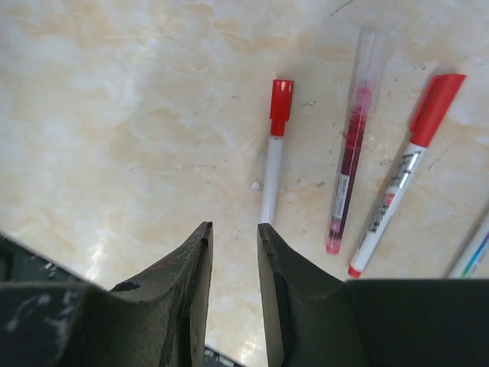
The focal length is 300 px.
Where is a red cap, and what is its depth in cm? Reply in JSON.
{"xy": [444, 87], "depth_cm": 16.1}
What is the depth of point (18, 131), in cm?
23.5
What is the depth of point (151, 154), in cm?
21.9
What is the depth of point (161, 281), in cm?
7.9
